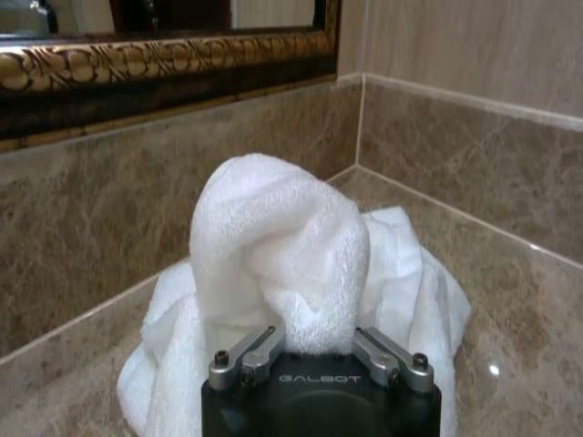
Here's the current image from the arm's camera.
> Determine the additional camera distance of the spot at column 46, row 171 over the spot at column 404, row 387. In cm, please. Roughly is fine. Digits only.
10
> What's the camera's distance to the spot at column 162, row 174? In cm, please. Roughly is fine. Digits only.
29
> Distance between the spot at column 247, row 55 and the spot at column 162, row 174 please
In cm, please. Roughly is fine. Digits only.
13
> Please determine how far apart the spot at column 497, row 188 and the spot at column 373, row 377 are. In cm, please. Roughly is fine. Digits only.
36
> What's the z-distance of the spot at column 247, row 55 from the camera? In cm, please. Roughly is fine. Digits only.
31
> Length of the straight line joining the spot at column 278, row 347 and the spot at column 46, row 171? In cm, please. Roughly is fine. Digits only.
21
